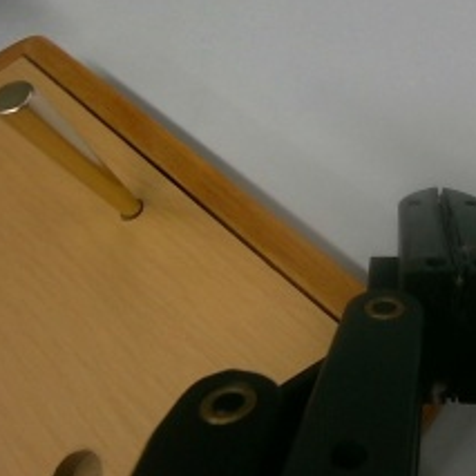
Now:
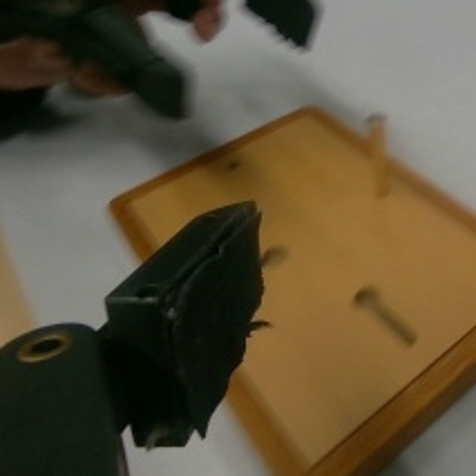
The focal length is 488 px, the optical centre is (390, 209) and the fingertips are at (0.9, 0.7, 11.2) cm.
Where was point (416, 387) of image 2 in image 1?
out of view
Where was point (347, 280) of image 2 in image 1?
[44, 435]
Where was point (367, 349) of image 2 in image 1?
out of view
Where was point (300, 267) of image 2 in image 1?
out of view
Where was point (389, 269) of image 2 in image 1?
[127, 389]
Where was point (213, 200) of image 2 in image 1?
out of view
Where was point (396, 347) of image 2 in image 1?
out of view
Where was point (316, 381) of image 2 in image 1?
out of view
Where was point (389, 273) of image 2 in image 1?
[123, 407]
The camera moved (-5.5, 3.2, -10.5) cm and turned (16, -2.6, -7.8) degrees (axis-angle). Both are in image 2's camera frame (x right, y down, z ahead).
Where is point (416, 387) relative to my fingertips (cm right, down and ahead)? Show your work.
Match in image 1: out of view, so can't triangulate
Depth by eye ≈ 15.6 cm
Right of the camera = (x − centre x) × depth / focal length = (416 − 390) × 15.6 / 488 = 0.8 cm
Down from the camera = (y − centre y) × depth / focal length = (387 − 209) × 15.6 / 488 = 5.7 cm
Offset = (right, down, depth) − fingertips = (0.8, 5.7, 15.6) − (0.9, 0.7, 11.2) = (-0.1, 5.0, 4.4) cm
Is that point where the fingertips would close? no
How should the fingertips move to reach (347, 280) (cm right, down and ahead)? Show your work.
Match in image 1: (44, 435)
Lens distortion: small
Without the rotation = (44, 435) rotated by (-16, 2.6, 7.8) degrees = (-21, 558)
Disparity in x = -21 − 347 = -368 px
Pixels from centre = -21 − 390 = -411 px
Depth = (focal length × move right − pixels from centre × move ahead) / disparity = (488 × (-5.5) − (-411) × (-10.5)) / (-368) = (-2684 − 4315.5) / (-368) = -6999.5 / (-368) = 19.0 cm
Right of the camera = (x − centre x) × depth / focal length = (347 − 390) × 19.0 / 488 = -1.7 cm
Down from the camera = (y − centre y) × depth / focal length = (280 − 209) × 19.0 / 488 = 2.8 cm
Offset = (right, down, depth) − fingertips = (-1.7, 2.8, 19.0) − (0.9, 0.7, 11.2) = (-2.6, 2.1, 7.8) cm
Is that point where the fingertips would close? no
